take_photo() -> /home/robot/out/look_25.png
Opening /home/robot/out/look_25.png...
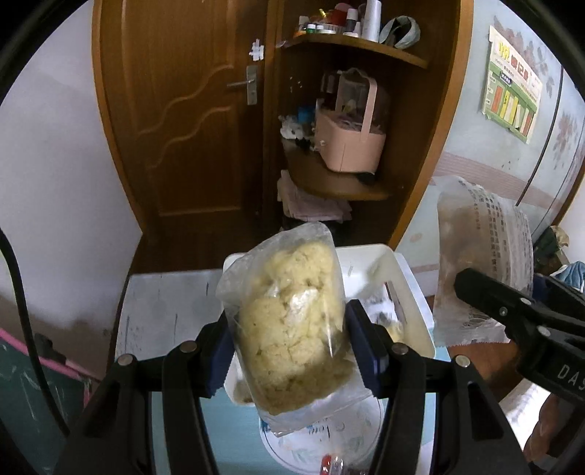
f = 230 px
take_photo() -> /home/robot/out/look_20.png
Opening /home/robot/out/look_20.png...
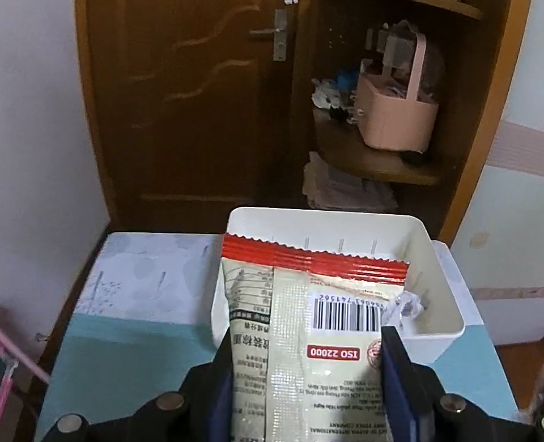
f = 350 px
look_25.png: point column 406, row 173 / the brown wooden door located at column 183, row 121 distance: 98cm
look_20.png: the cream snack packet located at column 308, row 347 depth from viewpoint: 10cm
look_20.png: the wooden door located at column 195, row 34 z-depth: 112cm
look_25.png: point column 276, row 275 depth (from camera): 10cm
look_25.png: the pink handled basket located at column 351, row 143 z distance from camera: 59cm
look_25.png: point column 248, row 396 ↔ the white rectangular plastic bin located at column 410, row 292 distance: 32cm
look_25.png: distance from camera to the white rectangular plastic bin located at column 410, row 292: 35cm
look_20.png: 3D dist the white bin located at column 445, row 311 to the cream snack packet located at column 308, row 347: 40cm
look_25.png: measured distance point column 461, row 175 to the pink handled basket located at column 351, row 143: 37cm
